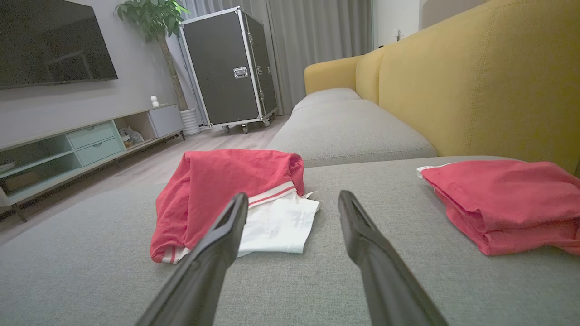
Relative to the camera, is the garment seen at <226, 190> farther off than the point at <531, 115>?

no

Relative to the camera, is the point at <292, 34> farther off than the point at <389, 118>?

yes

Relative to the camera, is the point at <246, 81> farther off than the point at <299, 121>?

yes

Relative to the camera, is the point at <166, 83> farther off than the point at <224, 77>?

yes

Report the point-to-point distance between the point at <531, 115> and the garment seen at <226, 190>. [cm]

roughly 70 cm

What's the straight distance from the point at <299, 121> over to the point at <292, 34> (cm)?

roughly 292 cm

